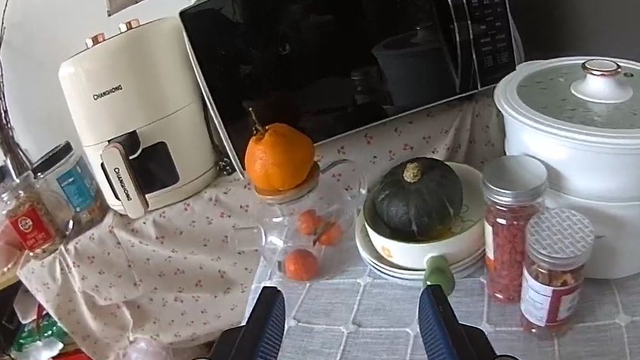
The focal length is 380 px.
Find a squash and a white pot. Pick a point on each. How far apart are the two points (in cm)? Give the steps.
Squash: pixel (417, 197), depth ~ 38.5 cm
White pot: pixel (618, 131), depth ~ 24.5 cm
Difference across the image ~ 15.5 cm
Depth difference = 38.5 - 24.5 = 14.0 cm
Total distance = sqrt(difference across the image**2 + depth difference**2) = sqrt(15.5**2 + 14.0**2) = 20.9 cm
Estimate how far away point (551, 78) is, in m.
0.36
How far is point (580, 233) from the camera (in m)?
0.26
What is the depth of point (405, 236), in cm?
39.5
